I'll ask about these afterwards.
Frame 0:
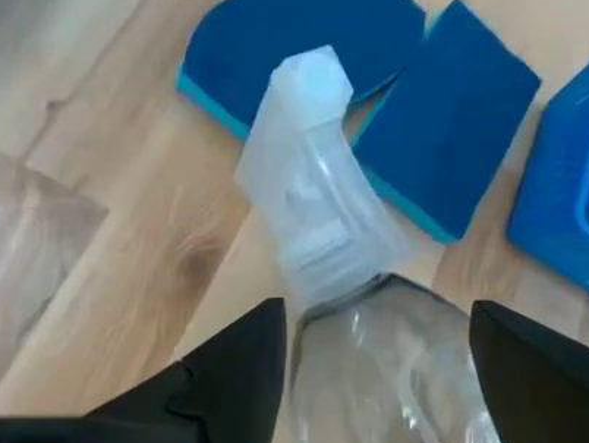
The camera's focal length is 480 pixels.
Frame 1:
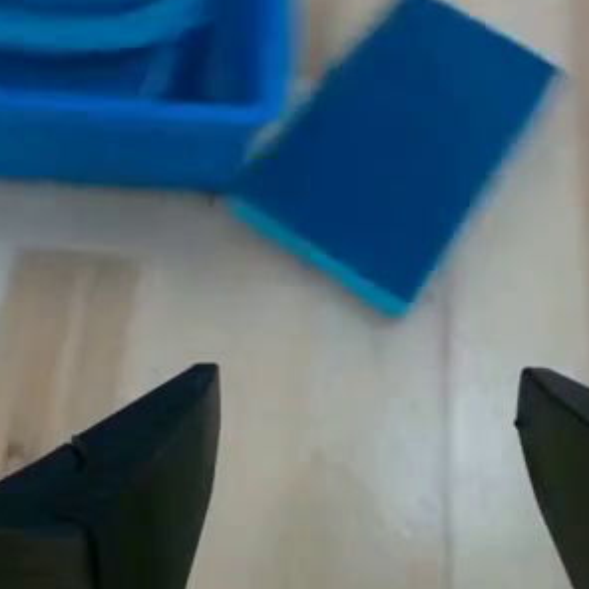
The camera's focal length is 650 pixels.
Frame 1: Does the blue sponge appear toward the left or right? right
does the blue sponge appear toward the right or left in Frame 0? right
